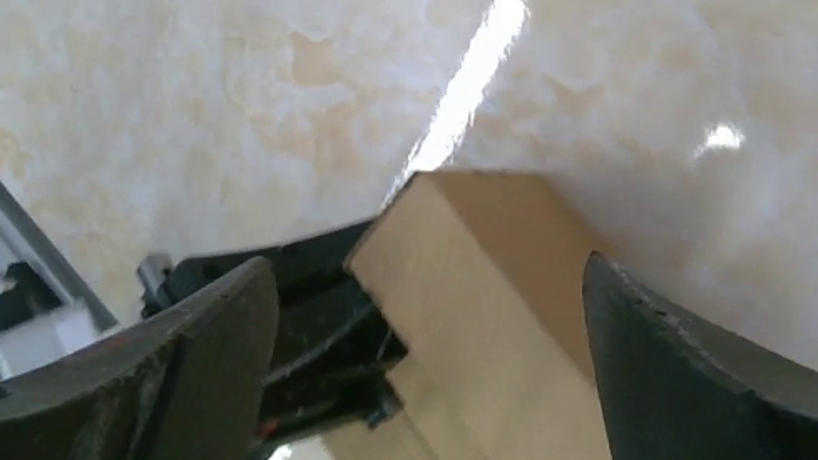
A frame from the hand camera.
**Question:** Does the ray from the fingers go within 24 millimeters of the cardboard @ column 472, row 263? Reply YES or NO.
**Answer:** NO.

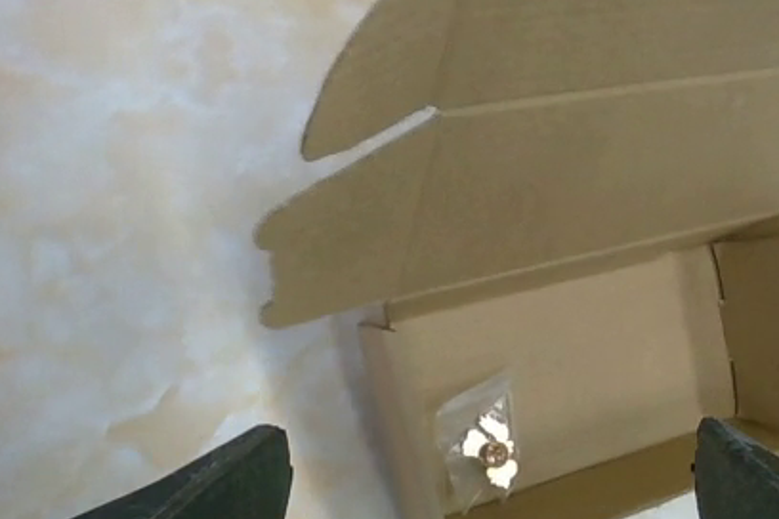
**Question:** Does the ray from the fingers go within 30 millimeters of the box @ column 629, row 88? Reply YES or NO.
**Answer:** NO.

